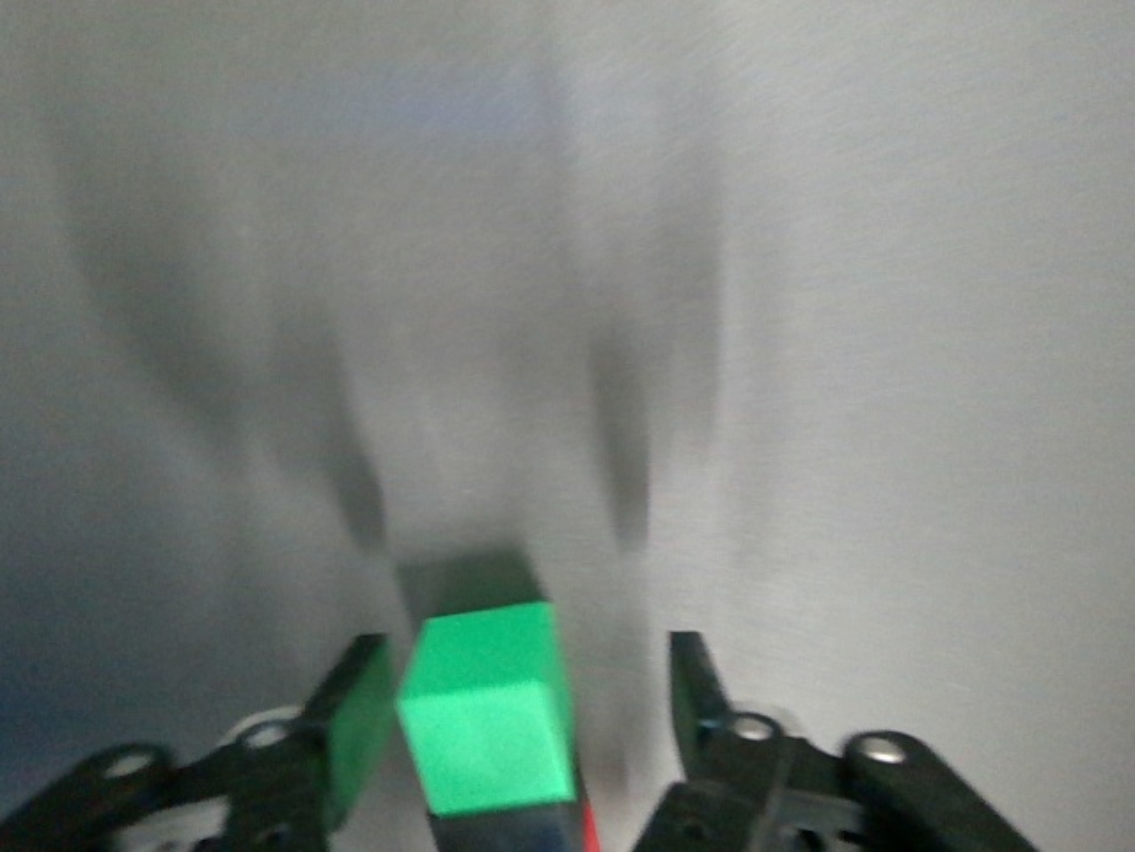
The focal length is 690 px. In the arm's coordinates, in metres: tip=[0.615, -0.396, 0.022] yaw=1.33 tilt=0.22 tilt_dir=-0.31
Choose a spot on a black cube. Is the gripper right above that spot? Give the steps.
Black cube: at (513, 828)
Where the gripper would land: (529, 693)
Error right in the picture ≈ -0.003 m
Error up in the picture ≈ -0.019 m
Picture right, in the arm's axes = (cos(yaw), sin(yaw)) = (cos(1.33), sin(1.33)) = (0.238, 0.971)
Picture up, in the arm's axes = (-sin(yaw), cos(yaw)) = (-0.971, 0.238)
Move = error right × picture right + error up × picture up = -0.003 × (0.238, 0.971) + (-0.019) × (-0.971, 0.238) = (0.018, -0.007) m
New position = tip + move = (0.615, -0.396) + (0.018, -0.007) = (0.633, -0.403) m
Length of the move = √(0.018² + (-0.007)²) = 0.019 m
Lined up (within 0.02 m)? 0.019 < 0.02, so yes
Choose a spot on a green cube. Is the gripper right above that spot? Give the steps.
Green cube: at (481, 710)
Where the gripper would land: (529, 693)
Error right in the picture ≈ -0.008 m
Error up in the picture ≈ 0.011 m, after correcting for the viewing angle (in raw pixels, the point is below the landing spot)
Picture right, in the arm's axes = (cos(yaw), sin(yaw)) = (cos(1.33), sin(1.33)) = (0.238, 0.971)
Picture up, in the arm's axes = (-sin(yaw), cos(yaw)) = (-0.971, 0.238)
Move = error right × picture right + error up × picture up = -0.008 × (0.238, 0.971) + 0.011 × (-0.971, 0.238) = (-0.013, -0.005) m
New position = tip + move = (0.615, -0.396) + (-0.013, -0.005) = (0.602, -0.401) m
Length of the move = √((-0.013)² + (-0.005)²) = 0.014 m
Lined up (within 0.02 m)? 0.014 < 0.02, so yes
